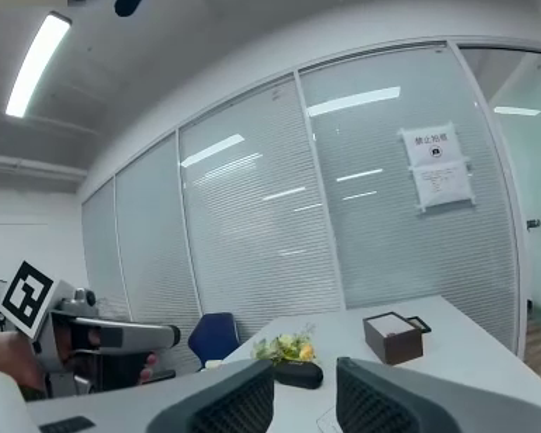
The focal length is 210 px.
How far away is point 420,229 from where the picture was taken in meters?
0.992

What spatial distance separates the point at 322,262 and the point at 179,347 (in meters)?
1.570

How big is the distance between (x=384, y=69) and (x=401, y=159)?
0.669 metres

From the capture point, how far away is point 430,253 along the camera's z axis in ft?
3.113

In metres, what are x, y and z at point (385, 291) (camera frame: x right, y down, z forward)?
(0.642, 0.407, 1.023)

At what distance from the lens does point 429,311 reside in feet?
2.413

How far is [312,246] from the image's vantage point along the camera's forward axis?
124.0 cm

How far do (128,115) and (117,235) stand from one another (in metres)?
1.424

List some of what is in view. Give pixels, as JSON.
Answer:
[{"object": "glasses", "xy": [328, 429]}]

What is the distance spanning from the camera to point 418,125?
3.499 feet

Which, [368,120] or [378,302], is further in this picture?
[368,120]

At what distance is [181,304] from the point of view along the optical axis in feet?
5.515

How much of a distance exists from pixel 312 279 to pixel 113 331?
1159 millimetres

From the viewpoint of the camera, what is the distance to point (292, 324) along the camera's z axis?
41.06 inches

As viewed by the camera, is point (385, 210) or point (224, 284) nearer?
point (385, 210)

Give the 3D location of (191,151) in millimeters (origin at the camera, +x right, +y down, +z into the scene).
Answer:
(-664, -559, 1788)

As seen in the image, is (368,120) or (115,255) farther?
(115,255)

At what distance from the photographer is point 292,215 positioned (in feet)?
4.331
